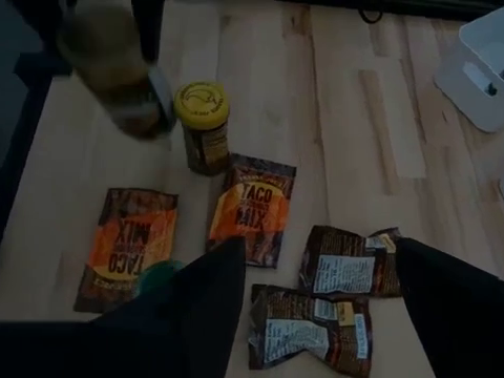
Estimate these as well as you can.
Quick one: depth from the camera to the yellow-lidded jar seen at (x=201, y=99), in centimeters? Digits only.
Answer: 30.7
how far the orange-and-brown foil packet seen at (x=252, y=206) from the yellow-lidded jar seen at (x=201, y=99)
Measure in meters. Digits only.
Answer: 0.127
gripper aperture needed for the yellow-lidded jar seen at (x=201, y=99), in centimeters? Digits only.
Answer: 4.0
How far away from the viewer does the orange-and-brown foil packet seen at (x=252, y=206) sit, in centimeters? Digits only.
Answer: 37.5
